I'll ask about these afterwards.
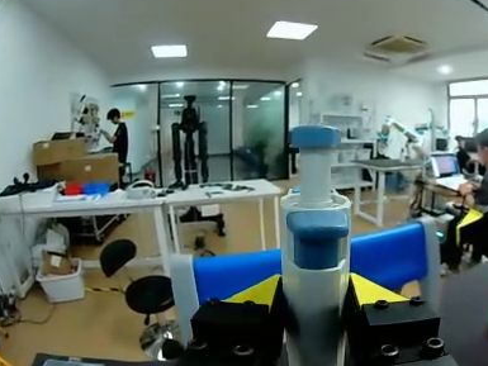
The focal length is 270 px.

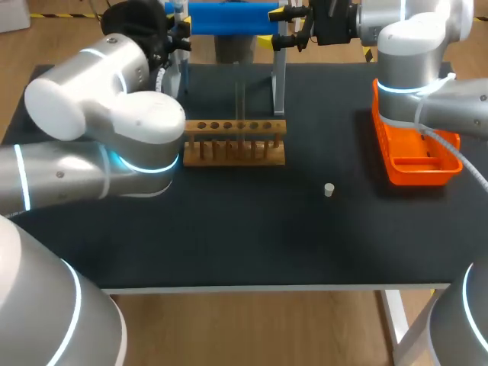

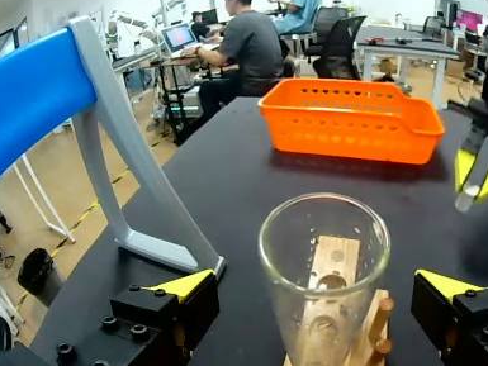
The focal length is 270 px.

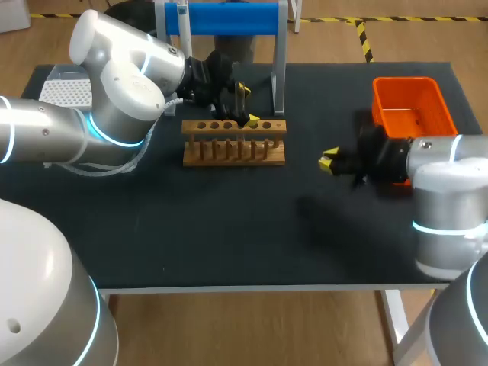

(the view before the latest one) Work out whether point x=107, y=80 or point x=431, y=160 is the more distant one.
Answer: Point x=431, y=160
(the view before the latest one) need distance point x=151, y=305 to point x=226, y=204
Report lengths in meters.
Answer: ~0.31 m
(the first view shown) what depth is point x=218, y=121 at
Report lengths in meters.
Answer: ~5.76 m
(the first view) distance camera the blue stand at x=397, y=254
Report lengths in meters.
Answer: ~0.25 m
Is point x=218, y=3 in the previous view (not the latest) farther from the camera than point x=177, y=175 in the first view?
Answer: Yes
